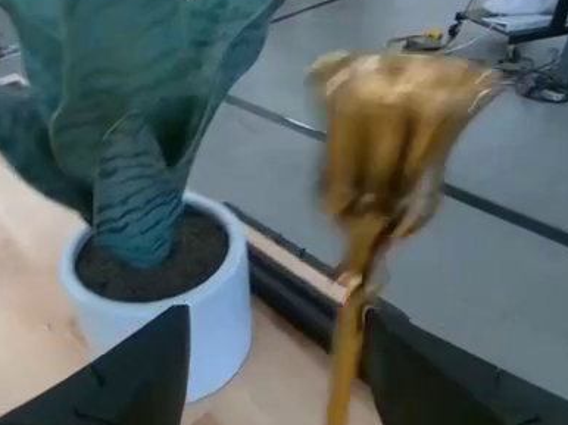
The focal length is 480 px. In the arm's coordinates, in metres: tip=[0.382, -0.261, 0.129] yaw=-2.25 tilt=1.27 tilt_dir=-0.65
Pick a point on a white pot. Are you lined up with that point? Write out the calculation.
White pot: pixel (109, 318)
Where the gripper would land if it went straight down: below the picture
Gap right in the picture ≈ -0.074 m
Gap up in the picture ≈ 0.077 m
Picture right, in the arm's axes = (cos(yaw), sin(yaw)) = (cos(-2.25), sin(-2.25)) = (-0.628, -0.778)
Picture up, in the arm's axes = (-sin(yaw), cos(yaw)) = (0.778, -0.628)
Move = gap right × picture right + gap up × picture up = -0.074 × (-0.628, -0.778) + 0.077 × (0.778, -0.628) = (0.106, 0.009) m
Goal = tip + move = (0.382, -0.261) + (0.106, 0.009) = (0.488, -0.252) m
Distance to move = √(0.106² + 0.009²) = 0.106 m
Lined up (within 0.02 m)? 0.106 ≥ 0.02, so no
